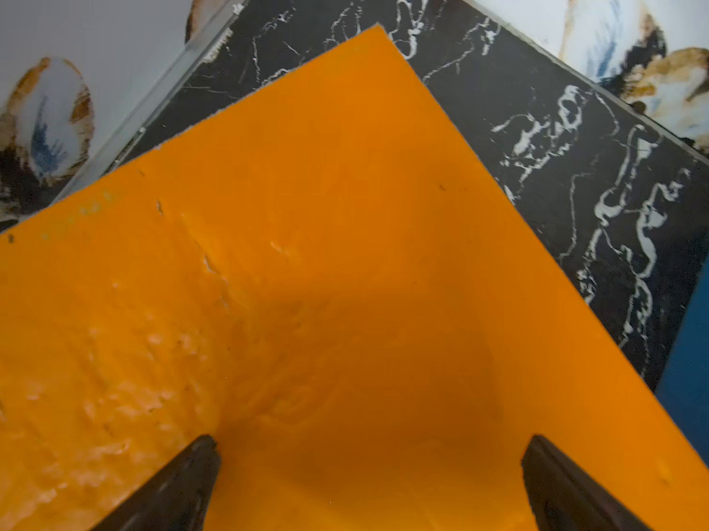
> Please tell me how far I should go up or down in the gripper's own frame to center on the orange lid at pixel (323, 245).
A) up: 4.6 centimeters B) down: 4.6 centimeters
A
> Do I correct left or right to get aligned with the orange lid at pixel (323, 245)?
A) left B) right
A
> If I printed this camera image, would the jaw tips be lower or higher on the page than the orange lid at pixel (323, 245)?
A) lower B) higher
A
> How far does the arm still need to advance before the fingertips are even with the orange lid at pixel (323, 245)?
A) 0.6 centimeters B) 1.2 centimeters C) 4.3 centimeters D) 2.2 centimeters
C
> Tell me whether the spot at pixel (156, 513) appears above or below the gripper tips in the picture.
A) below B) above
A
